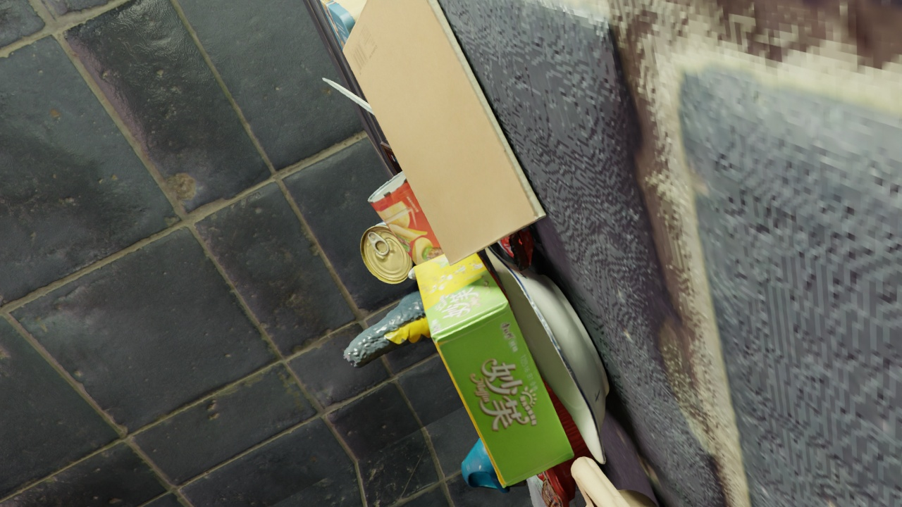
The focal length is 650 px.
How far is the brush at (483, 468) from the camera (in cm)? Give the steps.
Opposite edges: (477, 440), (508, 491)
True span across the line of sight: about 7.3 cm
Span in the image = sqrt((508 - 477)^2 + (491 - 440)^2) = 60 px
Depth = focal length * true span / span in the image = 650 * 7.3 / 60 = 79.1 cm
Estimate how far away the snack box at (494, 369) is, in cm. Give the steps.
Opposite edges: (438, 256), (540, 472)
True span across the line of sight: about 22.8 cm
Span in the image = sqrt((540 - 438)^2 + (472 - 256)^2) = 239 px
Depth = focal length * true span / span in the image = 650 * 22.8 / 239 = 62.0 cm
